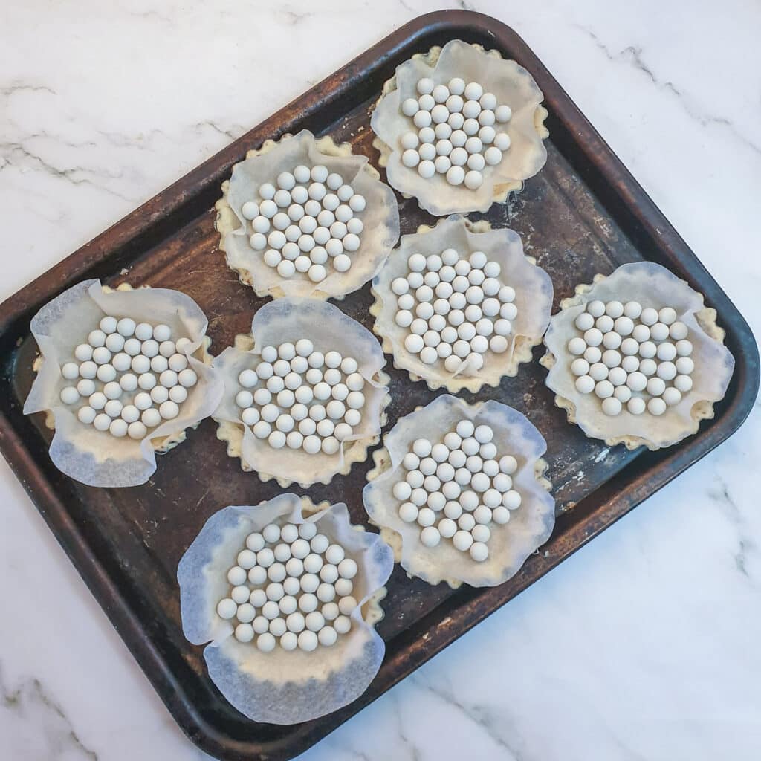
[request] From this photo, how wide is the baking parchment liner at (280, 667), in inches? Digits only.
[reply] 4.6
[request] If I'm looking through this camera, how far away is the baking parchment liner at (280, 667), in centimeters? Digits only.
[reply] 62.4
